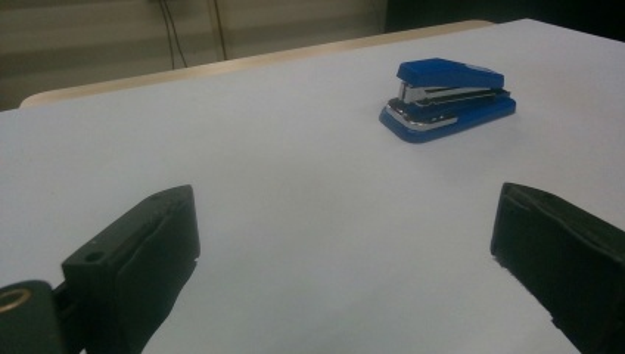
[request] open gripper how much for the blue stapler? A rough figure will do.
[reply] 7 cm
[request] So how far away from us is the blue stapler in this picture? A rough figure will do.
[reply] 29 cm
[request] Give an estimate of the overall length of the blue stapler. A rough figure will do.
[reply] 12 cm
